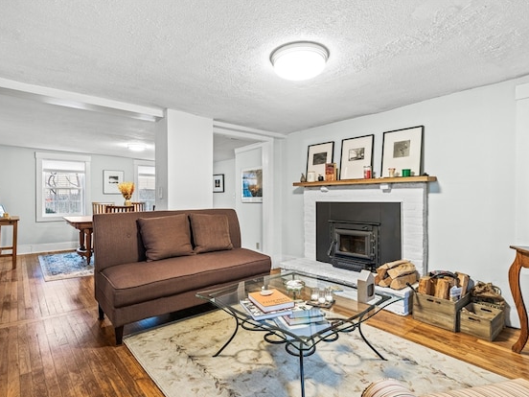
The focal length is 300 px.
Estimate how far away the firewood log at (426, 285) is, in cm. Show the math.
Edge pixels: (426, 275), (426, 294)
Physical size ≈ 18.1 cm
Apparent size = 294 − 275 = 19 px
Distance from the camera = focal length × physical size / apparent size = 300 × 18.1 / 19 = 285.8 cm
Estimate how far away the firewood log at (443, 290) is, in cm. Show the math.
Edge pixels: (442, 278), (442, 299)
Physical size ≈ 18.8 cm
Apparent size = 299 − 278 = 21 px
Distance from the camera = focal length × physical size / apparent size = 300 × 18.8 / 21 = 268.6 cm
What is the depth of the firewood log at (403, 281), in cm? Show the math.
Edge pixels: (389, 286), (418, 276)
Physical size ≈ 31.2 cm
Apparent size = √((418 − 389)² + (286 − 276)²) = 31 px
Distance from the camera = focal length × physical size / apparent size = 300 × 31.2 / 31 = 301.9 cm
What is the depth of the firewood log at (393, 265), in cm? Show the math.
Edge pixels: (376, 270), (407, 259)
Physical size ≈ 34.8 cm
Apparent size = √((407 − 376)² + (270 − 259)²) = 33 px
Distance from the camera = focal length × physical size / apparent size = 300 × 34.8 / 33 = 316.4 cm
